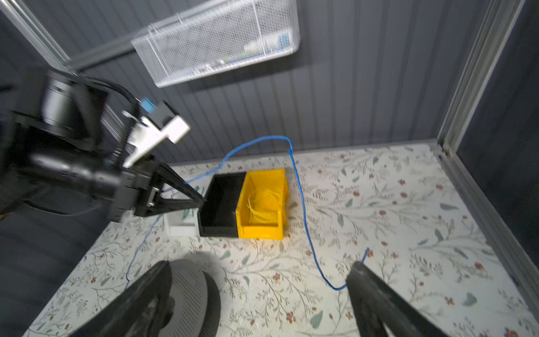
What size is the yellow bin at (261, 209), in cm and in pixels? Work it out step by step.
Real span ≈ 18.2 cm
Opposite edges: (260, 237), (263, 170)
Span in pixels = √((263 − 260)² + (237 − 170)²) = 67 px
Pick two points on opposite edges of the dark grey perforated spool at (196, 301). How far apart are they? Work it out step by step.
Real span ≈ 9.9 cm
Opposite edges: (173, 298), (220, 305)
Span in pixels = √((220 − 173)² + (305 − 298)²) = 48 px
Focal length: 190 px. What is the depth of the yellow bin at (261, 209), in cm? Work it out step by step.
Depth = focal length × real span / span in pixels = 190 × 18.2 / 67 = 51.6 cm
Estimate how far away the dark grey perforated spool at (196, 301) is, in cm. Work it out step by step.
Depth = focal length × real span / span in pixels = 190 × 9.9 / 48 = 39.2 cm
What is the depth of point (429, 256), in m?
0.376
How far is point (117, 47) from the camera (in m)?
0.582
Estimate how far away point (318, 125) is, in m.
0.647
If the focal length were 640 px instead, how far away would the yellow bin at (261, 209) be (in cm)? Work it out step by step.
Depth = focal length × real span / span in pixels = 640 × 18.2 / 67 = 173.9 cm
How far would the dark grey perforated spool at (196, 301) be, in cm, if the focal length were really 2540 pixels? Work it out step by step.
Depth = focal length × real span / span in pixels = 2540 × 9.9 / 48 = 523.9 cm
